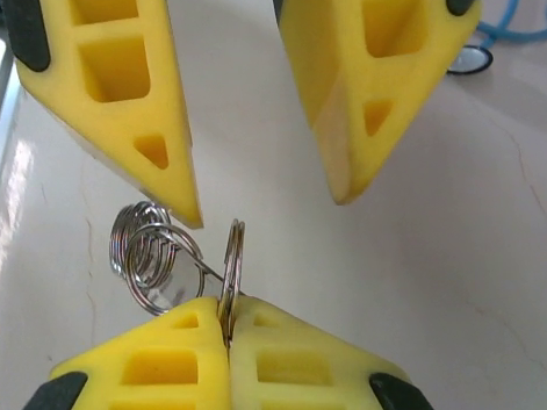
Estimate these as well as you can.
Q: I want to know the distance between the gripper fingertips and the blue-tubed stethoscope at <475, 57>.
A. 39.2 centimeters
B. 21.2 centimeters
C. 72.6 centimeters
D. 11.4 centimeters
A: A
